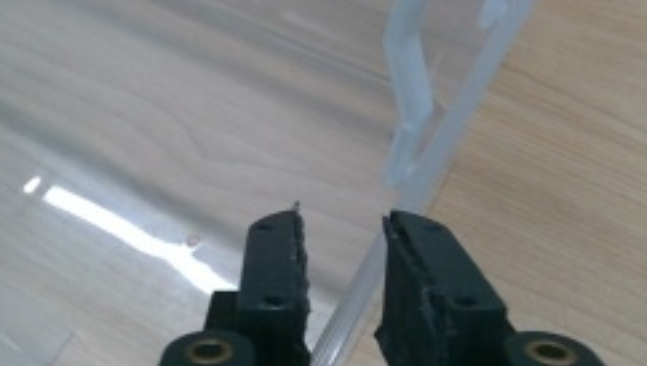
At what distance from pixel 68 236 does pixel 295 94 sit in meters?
0.113

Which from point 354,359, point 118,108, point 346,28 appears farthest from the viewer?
point 346,28

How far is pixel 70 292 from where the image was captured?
0.217m

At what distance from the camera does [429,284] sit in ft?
0.267

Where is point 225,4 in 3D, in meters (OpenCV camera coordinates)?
(-0.048, -0.087, 0.289)

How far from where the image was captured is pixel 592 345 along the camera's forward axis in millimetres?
205

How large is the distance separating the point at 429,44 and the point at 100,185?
0.524ft

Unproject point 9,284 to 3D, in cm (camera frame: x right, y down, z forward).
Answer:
(-12.3, 4.0, 21.9)

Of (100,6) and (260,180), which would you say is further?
(100,6)

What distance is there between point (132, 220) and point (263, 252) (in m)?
0.154

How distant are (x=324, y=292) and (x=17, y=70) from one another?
0.599 ft

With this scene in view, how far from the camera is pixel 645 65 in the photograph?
0.266 m

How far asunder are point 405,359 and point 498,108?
7.46 inches

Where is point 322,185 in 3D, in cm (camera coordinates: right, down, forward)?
(-0.1, 0.1, 23.8)

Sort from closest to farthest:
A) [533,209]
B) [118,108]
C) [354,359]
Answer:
[354,359] < [533,209] < [118,108]

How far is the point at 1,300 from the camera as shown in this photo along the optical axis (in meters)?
0.216

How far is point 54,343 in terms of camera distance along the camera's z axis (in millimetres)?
207

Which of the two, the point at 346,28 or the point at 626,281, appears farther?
the point at 346,28

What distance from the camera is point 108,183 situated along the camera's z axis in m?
0.240

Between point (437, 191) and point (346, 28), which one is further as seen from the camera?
point (346, 28)

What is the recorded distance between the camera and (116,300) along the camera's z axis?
21.5cm

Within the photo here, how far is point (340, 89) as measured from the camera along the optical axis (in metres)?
0.261

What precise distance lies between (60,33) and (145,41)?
4.5cm
